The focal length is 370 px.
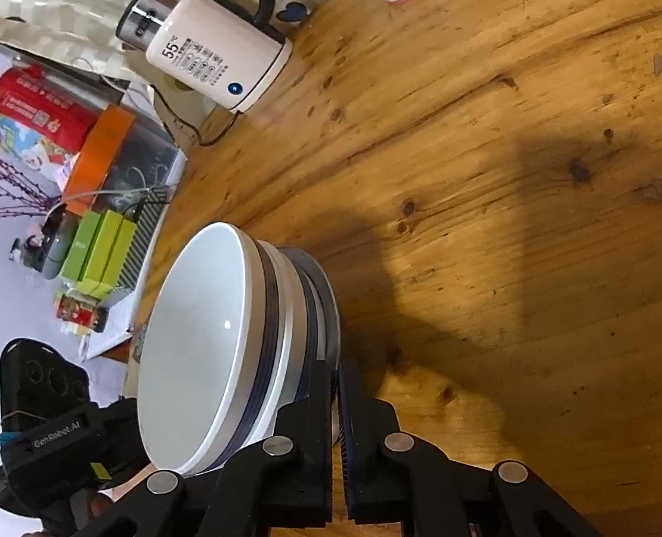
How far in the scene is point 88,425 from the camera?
0.532 feet

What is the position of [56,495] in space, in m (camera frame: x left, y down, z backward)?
(0.170, 0.141, -0.146)

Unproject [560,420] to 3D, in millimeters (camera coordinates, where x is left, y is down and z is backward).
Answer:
(-77, 50, -97)

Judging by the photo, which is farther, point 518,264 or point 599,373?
point 518,264

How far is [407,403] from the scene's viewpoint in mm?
145

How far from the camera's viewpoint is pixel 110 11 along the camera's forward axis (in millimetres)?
450

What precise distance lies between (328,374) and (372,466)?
0.135ft

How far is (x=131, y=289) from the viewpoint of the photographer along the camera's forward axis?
0.622 metres

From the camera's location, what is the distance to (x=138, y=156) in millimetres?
743

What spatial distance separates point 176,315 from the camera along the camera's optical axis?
7.14 inches

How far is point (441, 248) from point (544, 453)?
9.9 cm

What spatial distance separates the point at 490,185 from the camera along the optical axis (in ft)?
0.504

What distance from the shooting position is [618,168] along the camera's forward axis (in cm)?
10.7

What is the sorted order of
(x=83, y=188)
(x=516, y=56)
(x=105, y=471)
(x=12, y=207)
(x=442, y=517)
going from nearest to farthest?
(x=442, y=517) → (x=516, y=56) → (x=105, y=471) → (x=83, y=188) → (x=12, y=207)

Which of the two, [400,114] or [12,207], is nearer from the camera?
[400,114]

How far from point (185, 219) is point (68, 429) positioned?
393 millimetres

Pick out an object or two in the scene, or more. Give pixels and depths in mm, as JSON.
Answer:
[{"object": "round wooden table", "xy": [532, 229], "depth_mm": 131}, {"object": "small plate", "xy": [324, 295], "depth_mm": 144}, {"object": "electric kettle", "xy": [210, 50], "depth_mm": 407}]

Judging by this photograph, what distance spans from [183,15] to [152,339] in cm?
42.3
